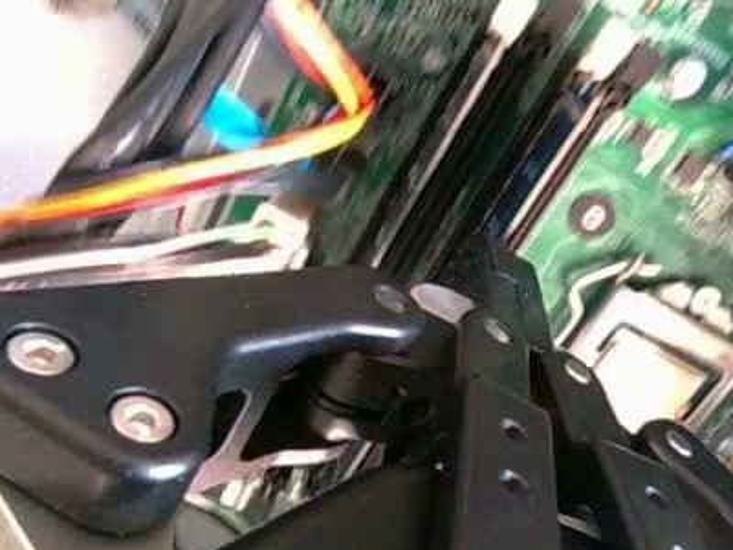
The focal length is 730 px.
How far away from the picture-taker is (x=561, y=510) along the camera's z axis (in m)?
0.100

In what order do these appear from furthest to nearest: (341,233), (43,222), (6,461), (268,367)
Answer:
(341,233)
(43,222)
(268,367)
(6,461)

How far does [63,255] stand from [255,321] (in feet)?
0.195

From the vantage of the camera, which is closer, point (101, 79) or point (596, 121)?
point (596, 121)

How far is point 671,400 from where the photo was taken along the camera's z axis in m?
0.194

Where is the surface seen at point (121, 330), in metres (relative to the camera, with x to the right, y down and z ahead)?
(-0.028, 0.007, 0.086)

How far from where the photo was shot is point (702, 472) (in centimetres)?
10.9

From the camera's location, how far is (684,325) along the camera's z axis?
0.186m

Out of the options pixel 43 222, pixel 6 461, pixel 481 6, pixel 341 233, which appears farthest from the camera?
pixel 341 233

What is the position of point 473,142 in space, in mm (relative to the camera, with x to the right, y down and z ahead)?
(24, -30, 165)

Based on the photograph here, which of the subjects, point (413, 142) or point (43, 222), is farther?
point (413, 142)

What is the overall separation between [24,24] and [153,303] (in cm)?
13.4

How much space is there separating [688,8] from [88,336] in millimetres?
145

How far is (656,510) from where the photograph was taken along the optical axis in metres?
0.087

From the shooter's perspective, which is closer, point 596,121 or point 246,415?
point 246,415

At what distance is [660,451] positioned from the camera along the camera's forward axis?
4.39 inches

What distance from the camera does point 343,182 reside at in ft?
0.515

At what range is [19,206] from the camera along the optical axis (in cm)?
13.9

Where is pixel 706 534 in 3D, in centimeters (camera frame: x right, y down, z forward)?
(5.1, 3.8, 10.1)

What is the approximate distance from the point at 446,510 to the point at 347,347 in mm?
38

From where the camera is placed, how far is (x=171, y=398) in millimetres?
79
